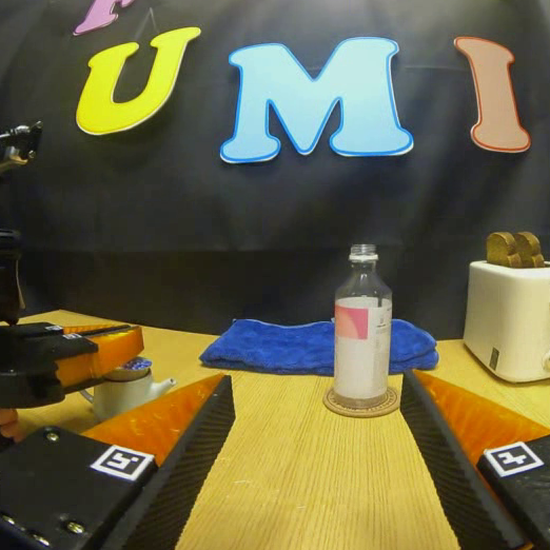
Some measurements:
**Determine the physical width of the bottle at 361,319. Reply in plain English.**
The real width of the bottle at 361,319 is roughly 5.6 cm.

